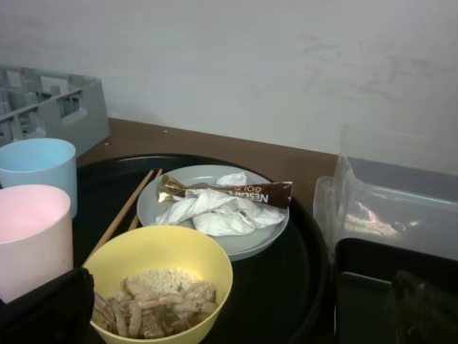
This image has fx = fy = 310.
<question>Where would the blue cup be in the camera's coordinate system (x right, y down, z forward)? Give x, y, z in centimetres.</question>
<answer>(-23.2, -1.2, 34.9)</answer>
